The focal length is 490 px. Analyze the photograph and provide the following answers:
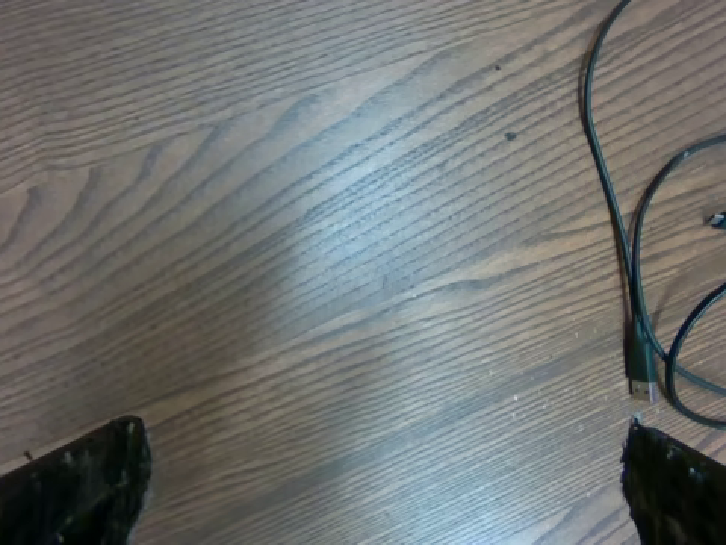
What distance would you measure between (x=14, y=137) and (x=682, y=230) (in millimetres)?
381

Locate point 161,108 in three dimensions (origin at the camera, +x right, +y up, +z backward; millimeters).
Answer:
(-104, 85, -260)

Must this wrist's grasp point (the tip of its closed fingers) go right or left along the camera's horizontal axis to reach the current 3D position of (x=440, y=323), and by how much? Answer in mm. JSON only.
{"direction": "right", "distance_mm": 40}

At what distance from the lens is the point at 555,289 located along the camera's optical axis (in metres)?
0.289

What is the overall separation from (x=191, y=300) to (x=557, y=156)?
224 millimetres

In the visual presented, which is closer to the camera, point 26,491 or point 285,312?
point 26,491

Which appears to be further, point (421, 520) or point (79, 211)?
point (421, 520)

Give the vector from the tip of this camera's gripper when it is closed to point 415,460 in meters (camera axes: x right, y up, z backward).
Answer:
(0.025, -0.075, -0.186)

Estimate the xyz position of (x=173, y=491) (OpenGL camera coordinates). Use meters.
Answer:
(-0.100, -0.116, -0.265)

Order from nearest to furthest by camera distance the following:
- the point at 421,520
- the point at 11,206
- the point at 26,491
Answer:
the point at 26,491 < the point at 11,206 < the point at 421,520

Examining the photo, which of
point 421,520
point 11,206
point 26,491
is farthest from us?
point 421,520

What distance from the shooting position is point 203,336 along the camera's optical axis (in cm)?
26.5

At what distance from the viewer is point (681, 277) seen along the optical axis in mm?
300

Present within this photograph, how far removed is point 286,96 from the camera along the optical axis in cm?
26.7

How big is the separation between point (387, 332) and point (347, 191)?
82 millimetres

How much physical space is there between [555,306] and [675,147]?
0.129 m

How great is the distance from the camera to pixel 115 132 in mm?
257

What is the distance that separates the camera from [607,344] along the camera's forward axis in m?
0.294

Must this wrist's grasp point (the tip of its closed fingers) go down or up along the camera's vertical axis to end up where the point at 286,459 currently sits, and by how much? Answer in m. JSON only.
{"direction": "down", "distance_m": 0.069}

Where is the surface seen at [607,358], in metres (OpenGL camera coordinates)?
(0.152, -0.053, -0.295)

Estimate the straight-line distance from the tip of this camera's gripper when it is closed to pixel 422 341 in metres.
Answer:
0.187

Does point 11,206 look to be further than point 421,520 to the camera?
No

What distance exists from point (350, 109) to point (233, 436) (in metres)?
0.189

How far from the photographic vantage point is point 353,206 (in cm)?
27.3

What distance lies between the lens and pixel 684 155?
0.297 m

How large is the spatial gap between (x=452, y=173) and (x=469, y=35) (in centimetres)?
8.0

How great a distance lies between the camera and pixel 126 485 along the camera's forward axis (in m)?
0.090
